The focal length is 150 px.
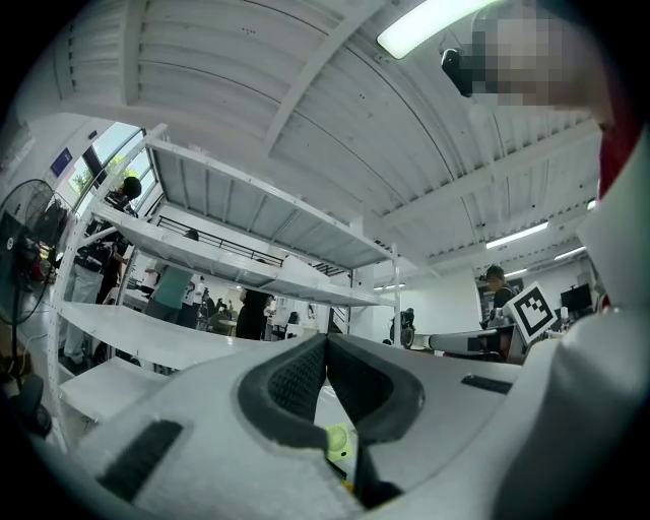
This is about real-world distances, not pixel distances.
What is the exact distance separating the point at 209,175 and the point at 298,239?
77.3cm

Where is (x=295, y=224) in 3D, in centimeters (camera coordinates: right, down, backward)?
(-20.5, -23.7, -104.9)

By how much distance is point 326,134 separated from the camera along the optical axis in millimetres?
1305

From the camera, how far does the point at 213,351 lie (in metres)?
0.532

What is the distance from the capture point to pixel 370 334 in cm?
151.2

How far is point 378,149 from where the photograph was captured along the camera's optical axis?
1.381 m

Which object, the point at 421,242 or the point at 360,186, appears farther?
the point at 421,242

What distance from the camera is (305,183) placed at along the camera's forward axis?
1.676 metres

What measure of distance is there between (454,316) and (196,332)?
16.595 ft

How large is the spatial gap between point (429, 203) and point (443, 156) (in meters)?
0.648

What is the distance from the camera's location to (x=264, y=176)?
1.574m

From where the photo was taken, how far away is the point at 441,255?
3.156 meters

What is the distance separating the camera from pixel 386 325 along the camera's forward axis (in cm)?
459.4

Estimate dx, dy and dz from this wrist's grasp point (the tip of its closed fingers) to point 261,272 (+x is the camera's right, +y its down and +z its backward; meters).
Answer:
(-0.271, 0.006, -0.503)

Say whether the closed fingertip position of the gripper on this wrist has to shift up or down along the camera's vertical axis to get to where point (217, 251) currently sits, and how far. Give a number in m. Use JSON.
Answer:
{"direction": "up", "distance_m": 0.082}

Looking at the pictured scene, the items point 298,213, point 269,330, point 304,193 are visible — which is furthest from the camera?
point 269,330

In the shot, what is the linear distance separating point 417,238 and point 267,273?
3069 mm

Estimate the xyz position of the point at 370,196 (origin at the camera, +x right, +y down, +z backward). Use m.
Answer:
(0.649, -0.879, -2.023)

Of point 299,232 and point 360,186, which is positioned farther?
point 360,186

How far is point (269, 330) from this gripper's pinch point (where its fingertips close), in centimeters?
517.7

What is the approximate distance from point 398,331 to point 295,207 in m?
1.178

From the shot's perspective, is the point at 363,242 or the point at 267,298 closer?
the point at 363,242

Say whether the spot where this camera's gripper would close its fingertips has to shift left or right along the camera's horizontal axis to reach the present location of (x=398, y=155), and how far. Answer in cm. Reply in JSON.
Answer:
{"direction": "right", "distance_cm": 80.7}

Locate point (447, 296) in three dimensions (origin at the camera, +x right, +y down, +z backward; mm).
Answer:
(3463, 1055, -3561)

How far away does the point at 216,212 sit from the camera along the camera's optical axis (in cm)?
97.9

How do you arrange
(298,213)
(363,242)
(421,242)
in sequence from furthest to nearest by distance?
(421,242)
(363,242)
(298,213)

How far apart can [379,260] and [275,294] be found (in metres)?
0.993
